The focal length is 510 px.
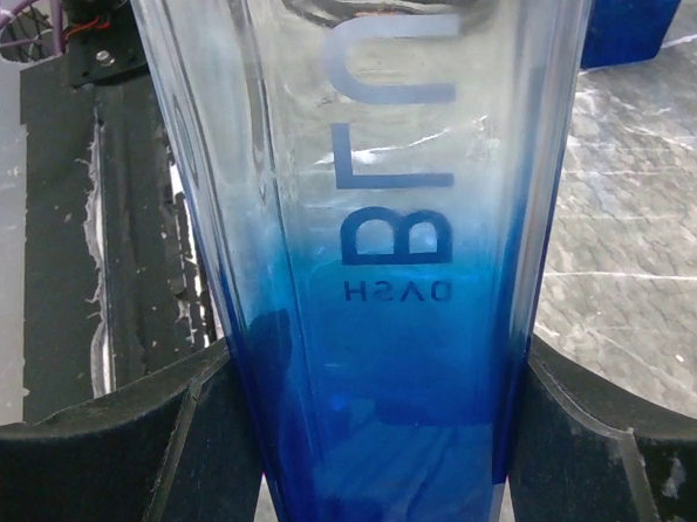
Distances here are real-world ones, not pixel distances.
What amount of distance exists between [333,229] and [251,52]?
0.092 ft

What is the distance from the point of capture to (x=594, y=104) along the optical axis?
1.126 feet

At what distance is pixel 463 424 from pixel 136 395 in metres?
0.06

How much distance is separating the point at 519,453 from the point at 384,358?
38 mm

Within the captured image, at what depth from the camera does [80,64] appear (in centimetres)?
45.1

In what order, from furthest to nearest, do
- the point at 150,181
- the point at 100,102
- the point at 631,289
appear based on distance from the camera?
the point at 100,102 > the point at 150,181 > the point at 631,289

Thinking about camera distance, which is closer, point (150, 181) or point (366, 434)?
point (366, 434)

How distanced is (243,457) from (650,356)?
9.60 inches

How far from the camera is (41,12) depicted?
1.648ft

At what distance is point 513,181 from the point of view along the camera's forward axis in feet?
0.25

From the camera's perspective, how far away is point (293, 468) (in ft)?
0.36

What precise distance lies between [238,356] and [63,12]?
50.8 cm

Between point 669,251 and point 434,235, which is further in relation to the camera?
point 669,251

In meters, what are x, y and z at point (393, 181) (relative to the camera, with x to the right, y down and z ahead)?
(0.007, -0.012, 0.077)

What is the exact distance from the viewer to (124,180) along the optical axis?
394mm

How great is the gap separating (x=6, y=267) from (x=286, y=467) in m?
0.35

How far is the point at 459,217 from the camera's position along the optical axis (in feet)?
0.26

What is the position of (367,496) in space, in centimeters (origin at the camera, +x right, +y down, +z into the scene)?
(0.4, 5.0, 10.9)

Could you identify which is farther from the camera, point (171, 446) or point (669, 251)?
point (669, 251)

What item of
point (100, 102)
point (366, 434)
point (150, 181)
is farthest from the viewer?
point (100, 102)

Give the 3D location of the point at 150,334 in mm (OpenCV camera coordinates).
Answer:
(-123, 46, 334)

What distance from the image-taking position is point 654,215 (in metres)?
0.30

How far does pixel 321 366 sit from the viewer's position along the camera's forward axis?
95 millimetres
